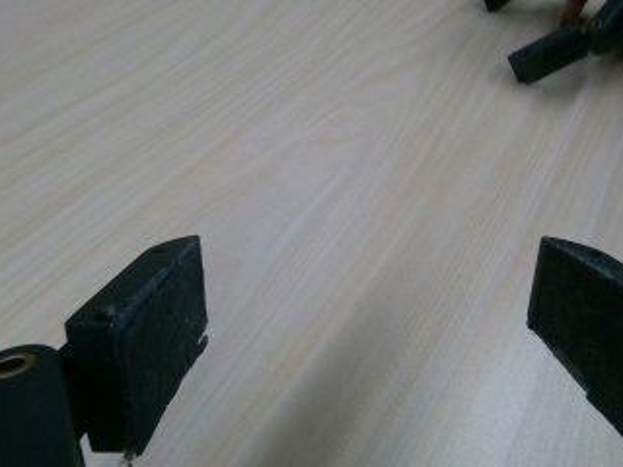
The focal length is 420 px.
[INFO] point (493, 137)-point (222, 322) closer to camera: point (222, 322)
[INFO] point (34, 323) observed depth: 16.8 centimeters
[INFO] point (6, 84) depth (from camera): 23.7 centimeters
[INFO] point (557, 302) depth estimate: 8.5 centimeters
